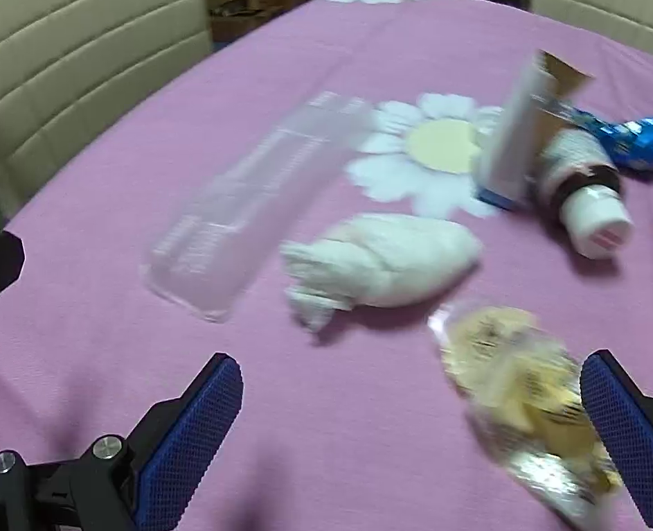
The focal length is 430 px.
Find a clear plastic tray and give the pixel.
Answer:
(260, 208)

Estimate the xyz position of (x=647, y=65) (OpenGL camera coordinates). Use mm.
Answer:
(379, 247, -370)

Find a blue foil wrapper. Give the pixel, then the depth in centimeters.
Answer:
[641, 138], 21.1 centimeters

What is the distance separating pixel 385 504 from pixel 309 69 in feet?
1.053

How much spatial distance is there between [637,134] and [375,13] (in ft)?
1.117

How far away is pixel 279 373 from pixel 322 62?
0.917 ft

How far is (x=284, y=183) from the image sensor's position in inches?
9.40

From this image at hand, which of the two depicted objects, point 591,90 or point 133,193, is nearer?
point 133,193

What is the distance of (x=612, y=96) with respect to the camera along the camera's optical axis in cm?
30.9

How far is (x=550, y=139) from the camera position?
17.9 cm

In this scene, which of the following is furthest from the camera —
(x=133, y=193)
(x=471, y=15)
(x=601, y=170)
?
(x=471, y=15)

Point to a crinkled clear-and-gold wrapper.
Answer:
(523, 410)

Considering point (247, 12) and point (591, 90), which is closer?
point (591, 90)

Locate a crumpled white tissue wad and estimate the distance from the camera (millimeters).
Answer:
(378, 263), 164 millimeters

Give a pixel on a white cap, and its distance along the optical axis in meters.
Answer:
(598, 223), 0.164 meters

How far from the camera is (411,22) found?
0.410 metres

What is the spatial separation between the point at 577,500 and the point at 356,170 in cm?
20.0

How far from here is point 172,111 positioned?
12.04 inches

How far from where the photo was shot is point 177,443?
82 mm

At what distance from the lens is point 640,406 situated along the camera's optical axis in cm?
7.0

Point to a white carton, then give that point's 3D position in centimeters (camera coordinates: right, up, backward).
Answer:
(523, 138), at (9.2, 6.0, -18.1)

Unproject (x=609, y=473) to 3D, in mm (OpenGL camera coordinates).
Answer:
(90, -73, -108)

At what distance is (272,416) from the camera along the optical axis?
15.4 centimetres
